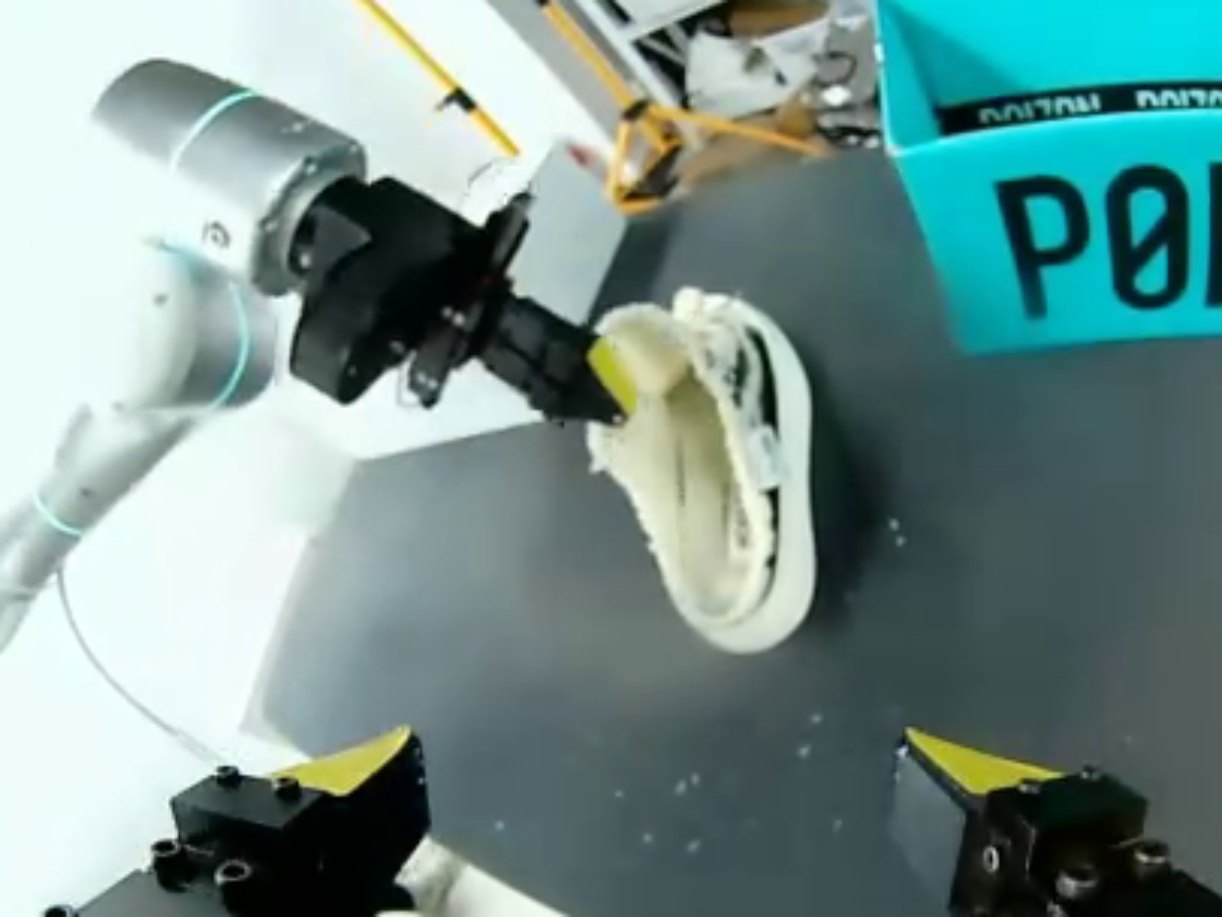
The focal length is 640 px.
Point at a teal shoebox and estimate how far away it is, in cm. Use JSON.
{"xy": [1148, 146], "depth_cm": 19.2}
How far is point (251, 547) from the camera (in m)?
1.340
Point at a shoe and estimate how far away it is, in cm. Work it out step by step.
Position in the image: (710, 447)
Edges: (608, 474), (810, 469)
Size in the image = sqrt((810 - 608)^2 + (474 - 469)^2) = 202 px
True size: about 12.0 cm
Depth = focal length * true size / size in the image = 640 * 12.0 / 202 = 38.0 cm
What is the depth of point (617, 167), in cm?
206.5
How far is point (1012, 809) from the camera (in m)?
0.067
